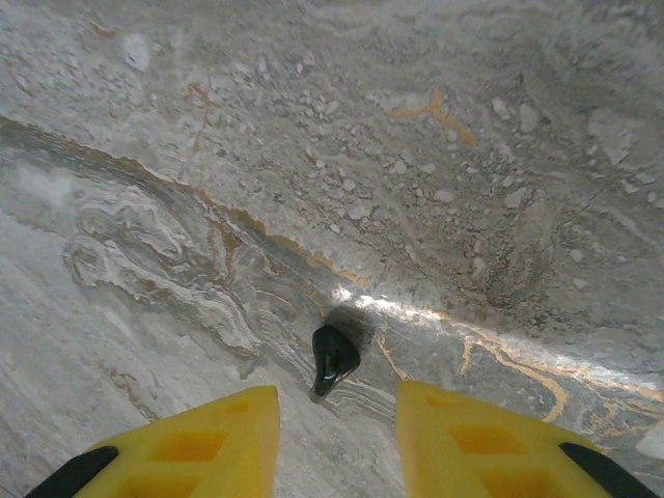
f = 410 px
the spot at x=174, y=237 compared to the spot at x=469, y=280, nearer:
the spot at x=469, y=280
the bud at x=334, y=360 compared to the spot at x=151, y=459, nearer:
the spot at x=151, y=459
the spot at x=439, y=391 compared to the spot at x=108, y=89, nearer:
the spot at x=439, y=391
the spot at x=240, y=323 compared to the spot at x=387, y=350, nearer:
the spot at x=387, y=350
